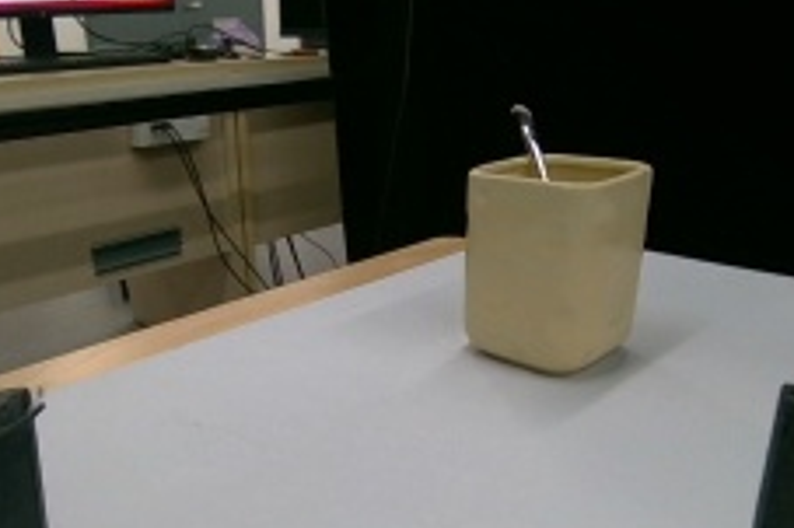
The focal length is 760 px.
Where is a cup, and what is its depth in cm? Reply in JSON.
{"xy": [554, 250], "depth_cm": 40.0}
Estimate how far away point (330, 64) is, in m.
1.476
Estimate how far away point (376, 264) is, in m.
0.716
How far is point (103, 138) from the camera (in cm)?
148.3
